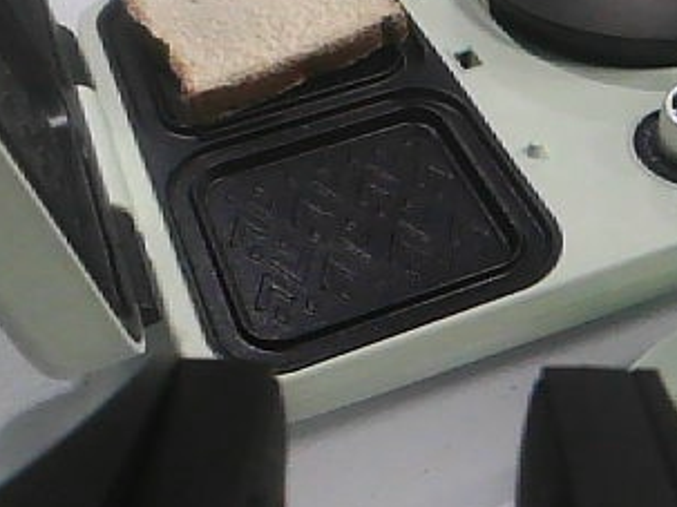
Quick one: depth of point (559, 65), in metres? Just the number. 0.475
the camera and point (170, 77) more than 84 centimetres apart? No
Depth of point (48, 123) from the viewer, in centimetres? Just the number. 38.6
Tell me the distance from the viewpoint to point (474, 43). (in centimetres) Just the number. 49.1
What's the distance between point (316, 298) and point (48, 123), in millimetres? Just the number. 113
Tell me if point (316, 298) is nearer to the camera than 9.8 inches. No
